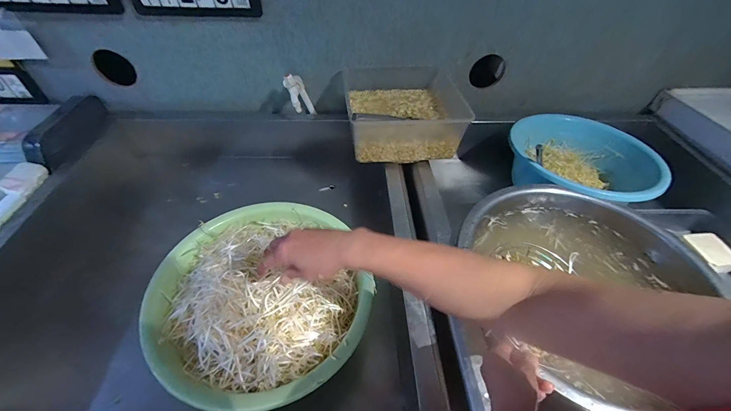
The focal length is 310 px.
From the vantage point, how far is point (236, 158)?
1.025 m

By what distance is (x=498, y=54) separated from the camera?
3.100 ft

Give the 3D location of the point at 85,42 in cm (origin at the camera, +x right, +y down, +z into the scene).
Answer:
(-71.0, -41.3, 79.0)

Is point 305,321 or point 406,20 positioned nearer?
point 305,321

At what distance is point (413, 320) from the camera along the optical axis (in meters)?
0.545

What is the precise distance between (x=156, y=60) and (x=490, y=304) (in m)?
1.010

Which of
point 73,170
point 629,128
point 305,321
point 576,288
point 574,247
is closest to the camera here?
point 576,288

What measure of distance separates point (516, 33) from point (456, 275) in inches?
34.60

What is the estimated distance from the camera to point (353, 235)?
366 millimetres

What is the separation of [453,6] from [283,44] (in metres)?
0.464

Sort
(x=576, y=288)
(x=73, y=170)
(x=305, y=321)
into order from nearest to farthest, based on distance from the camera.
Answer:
(x=576, y=288) < (x=305, y=321) < (x=73, y=170)

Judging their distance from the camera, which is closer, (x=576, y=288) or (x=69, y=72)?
(x=576, y=288)

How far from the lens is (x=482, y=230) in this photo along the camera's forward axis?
731mm

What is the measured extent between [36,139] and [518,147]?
4.322 ft

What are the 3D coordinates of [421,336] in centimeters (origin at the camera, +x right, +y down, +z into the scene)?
(9.5, 22.3, 52.8)

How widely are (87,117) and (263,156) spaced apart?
0.472m

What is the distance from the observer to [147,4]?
0.729 m

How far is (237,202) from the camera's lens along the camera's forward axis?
1084mm

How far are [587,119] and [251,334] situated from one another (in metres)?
1.080

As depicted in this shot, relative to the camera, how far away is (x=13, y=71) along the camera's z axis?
817 mm

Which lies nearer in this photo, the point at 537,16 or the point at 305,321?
the point at 305,321

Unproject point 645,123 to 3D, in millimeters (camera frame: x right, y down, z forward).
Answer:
(874, -257, 974)

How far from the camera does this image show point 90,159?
2.817ft
